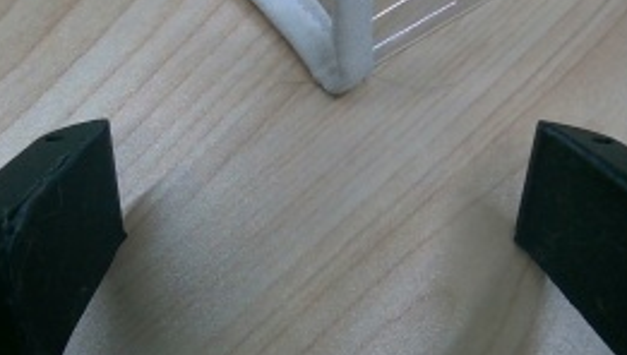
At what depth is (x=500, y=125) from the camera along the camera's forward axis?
116mm

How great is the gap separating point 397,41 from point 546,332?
70 millimetres

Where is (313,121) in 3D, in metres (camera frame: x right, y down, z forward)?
(0.000, -0.012, 0.114)

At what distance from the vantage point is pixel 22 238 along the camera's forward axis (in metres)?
0.061

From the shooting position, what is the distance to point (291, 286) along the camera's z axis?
0.099 m

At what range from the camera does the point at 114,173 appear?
0.291 ft

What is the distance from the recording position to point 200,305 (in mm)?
97

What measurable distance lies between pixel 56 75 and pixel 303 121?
2.24 inches

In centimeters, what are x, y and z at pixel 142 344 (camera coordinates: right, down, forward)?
(-3.1, 3.0, 9.4)

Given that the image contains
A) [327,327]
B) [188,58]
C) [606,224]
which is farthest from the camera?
[188,58]

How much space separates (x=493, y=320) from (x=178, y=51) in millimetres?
88

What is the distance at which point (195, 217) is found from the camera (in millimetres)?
104

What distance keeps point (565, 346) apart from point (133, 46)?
109mm

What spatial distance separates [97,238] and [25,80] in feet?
0.175

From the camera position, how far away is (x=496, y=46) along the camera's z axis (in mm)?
124

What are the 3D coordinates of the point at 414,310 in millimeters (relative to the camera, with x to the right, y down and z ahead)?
(19, 25, 99)

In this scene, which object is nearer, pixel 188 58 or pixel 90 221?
pixel 90 221

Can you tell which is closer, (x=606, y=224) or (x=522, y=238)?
(x=606, y=224)

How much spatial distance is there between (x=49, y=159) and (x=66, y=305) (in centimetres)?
2.1

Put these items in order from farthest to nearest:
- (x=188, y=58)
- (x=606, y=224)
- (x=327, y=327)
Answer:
(x=188, y=58)
(x=327, y=327)
(x=606, y=224)

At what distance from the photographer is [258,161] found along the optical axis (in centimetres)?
10.9

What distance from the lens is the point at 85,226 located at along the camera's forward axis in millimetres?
78
